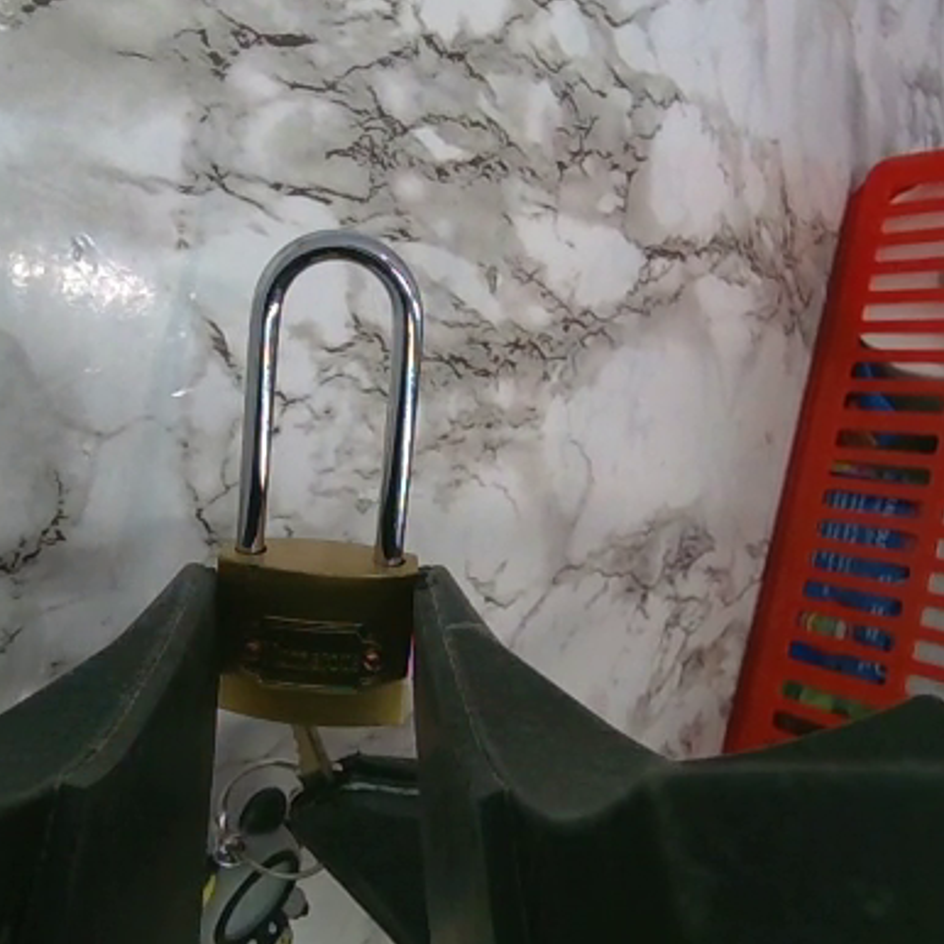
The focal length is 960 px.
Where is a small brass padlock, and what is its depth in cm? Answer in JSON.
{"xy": [316, 612], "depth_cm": 14.2}
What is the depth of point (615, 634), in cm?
33.7
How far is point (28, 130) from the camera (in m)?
0.14
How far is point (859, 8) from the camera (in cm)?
43.3
